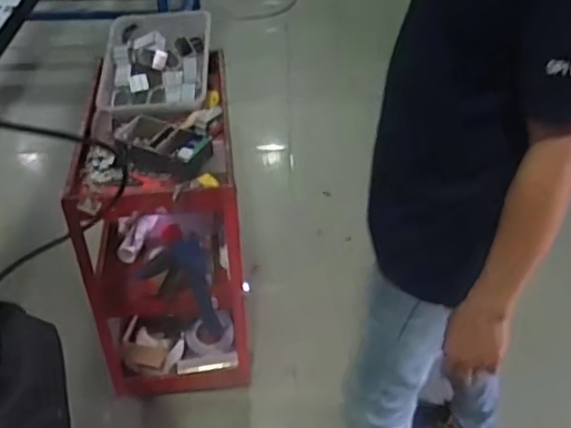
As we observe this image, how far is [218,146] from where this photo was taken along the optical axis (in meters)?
1.50

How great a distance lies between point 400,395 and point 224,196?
0.54 metres

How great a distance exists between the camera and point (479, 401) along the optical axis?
148.7 cm

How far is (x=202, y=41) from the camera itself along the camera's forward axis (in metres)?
1.75

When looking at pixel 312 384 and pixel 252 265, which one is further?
pixel 252 265

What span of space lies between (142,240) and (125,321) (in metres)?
0.23

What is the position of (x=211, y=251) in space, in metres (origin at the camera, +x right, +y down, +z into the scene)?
(-0.188, 0.094, 1.624)

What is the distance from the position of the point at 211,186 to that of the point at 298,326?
23.60 inches

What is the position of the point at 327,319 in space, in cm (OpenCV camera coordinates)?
(11.7, 29.5, 180.6)

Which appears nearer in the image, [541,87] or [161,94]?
[541,87]

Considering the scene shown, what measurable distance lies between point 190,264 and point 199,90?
492 mm

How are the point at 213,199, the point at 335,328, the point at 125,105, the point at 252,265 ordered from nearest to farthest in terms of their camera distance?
the point at 213,199 → the point at 125,105 → the point at 335,328 → the point at 252,265

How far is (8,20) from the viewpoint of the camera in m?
1.66

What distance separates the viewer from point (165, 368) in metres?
1.72

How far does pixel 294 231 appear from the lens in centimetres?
244.2

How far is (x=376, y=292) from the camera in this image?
1058 millimetres

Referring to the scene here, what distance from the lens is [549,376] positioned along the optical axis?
2.04 m

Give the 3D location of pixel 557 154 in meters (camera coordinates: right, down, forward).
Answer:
(0.311, -0.068, 0.753)

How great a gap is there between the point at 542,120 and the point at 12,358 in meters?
0.65

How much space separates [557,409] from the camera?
2067 millimetres

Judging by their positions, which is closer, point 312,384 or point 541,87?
point 541,87

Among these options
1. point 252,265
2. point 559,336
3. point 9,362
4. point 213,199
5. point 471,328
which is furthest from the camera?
point 252,265

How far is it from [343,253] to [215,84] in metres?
0.88
